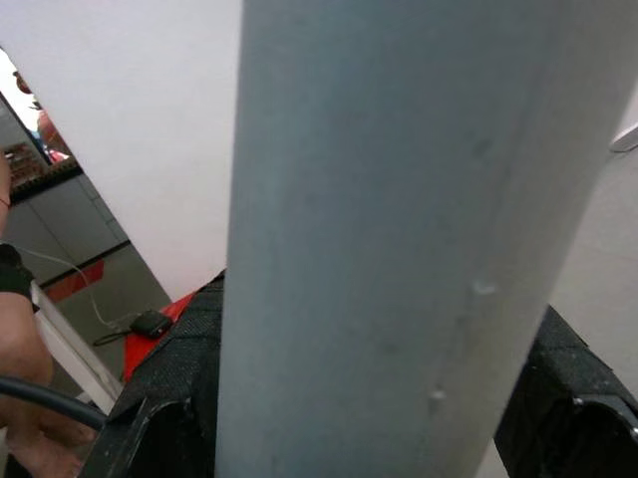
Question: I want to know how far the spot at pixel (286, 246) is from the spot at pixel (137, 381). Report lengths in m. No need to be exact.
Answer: 0.03 metres.

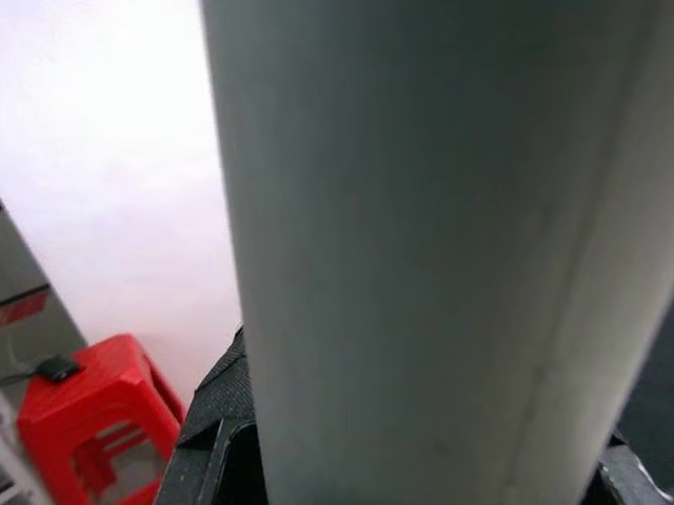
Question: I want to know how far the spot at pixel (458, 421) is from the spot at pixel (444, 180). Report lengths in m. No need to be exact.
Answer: 0.03 metres.

